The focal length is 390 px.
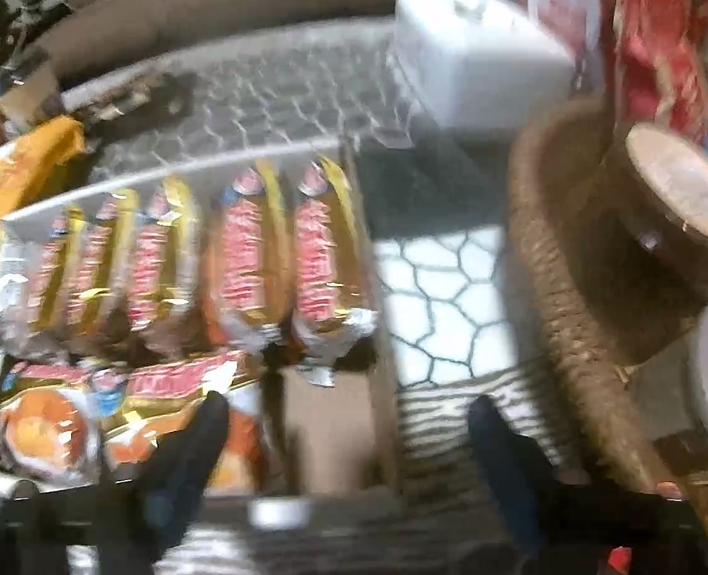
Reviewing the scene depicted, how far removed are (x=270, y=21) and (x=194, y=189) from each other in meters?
0.844

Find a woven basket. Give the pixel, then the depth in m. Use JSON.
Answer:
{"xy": [558, 278], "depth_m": 0.148}

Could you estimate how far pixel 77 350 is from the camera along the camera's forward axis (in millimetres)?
171

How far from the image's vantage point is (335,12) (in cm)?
78.8

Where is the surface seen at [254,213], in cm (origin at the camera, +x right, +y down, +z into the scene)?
(-4.9, -3.7, 18.4)

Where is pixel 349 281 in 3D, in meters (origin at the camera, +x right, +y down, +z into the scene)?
(-0.002, -0.002, 0.163)

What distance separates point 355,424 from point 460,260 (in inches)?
4.82

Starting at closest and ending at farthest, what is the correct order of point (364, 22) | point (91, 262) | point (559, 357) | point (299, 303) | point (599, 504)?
point (599, 504) < point (559, 357) < point (299, 303) < point (91, 262) < point (364, 22)

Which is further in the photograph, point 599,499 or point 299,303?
point 299,303

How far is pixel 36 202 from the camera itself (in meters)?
0.230

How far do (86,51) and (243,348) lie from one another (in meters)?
1.101

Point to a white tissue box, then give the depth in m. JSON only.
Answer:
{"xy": [476, 58], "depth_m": 0.236}

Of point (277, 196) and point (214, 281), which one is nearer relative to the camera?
point (214, 281)

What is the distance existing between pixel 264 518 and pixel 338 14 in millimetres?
1019

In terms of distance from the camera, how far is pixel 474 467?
175 mm

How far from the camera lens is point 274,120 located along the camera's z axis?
0.334m

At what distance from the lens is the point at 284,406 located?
0.194 metres

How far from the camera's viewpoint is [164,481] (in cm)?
6.5

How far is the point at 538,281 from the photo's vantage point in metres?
0.147
